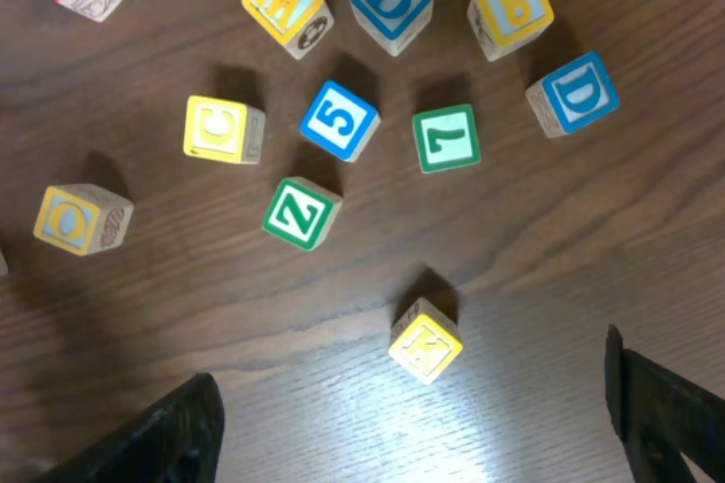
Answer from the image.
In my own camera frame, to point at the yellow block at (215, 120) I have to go up.
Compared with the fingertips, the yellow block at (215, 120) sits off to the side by ten centimetres left.
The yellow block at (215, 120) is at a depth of twenty-two centimetres.
